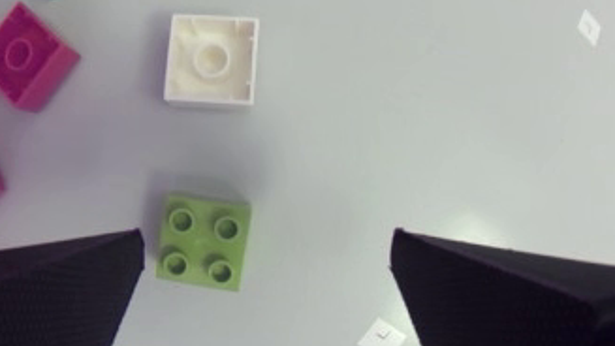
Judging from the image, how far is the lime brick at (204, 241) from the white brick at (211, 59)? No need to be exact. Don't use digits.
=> Seven centimetres
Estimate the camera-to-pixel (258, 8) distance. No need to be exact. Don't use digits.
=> Seventeen centimetres
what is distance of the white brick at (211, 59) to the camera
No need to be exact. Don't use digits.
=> Fifteen centimetres
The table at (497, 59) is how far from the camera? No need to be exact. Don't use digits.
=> Eighteen centimetres
